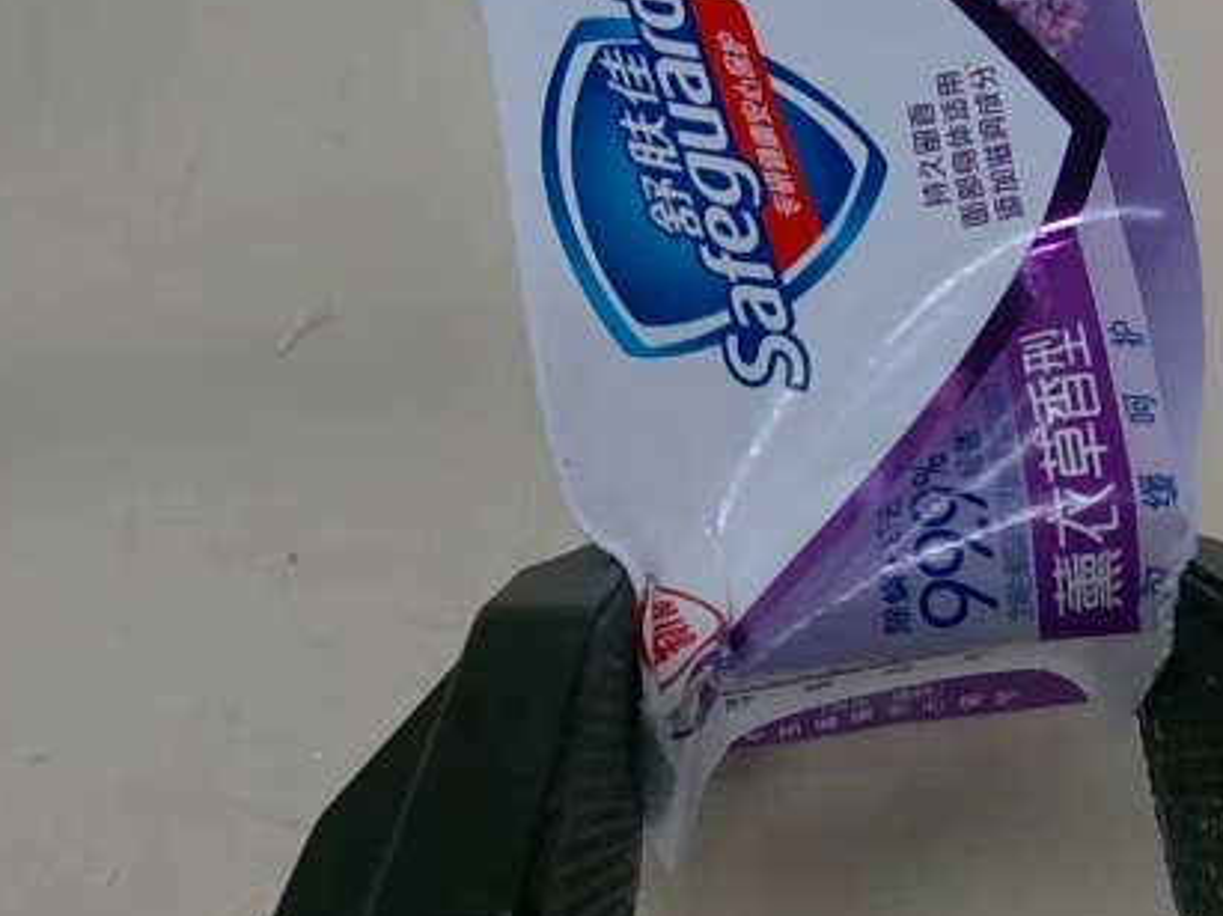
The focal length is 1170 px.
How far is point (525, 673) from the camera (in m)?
0.072
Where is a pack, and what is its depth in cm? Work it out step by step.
Position in the image: (855, 242)
Endpoints: (531, 318), (1188, 205)
Size in the image = √((1188 - 531)² + (318 - 205)²) = 667 px
Physical size ≈ 5.4 cm
Distance = focal length · physical size / size in the image = 1170 · 5.4 / 667 = 9.5 cm
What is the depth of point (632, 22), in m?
0.100
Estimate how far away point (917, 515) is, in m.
0.084
